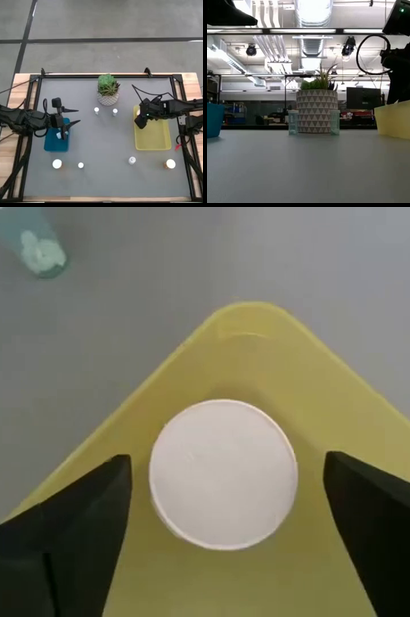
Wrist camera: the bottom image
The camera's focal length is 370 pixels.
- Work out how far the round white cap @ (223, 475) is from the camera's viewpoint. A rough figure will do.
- About 11 centimetres from the camera.
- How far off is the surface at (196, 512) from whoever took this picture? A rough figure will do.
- 11 centimetres or so.
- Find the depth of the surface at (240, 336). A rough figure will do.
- Somewhere near 13 centimetres.
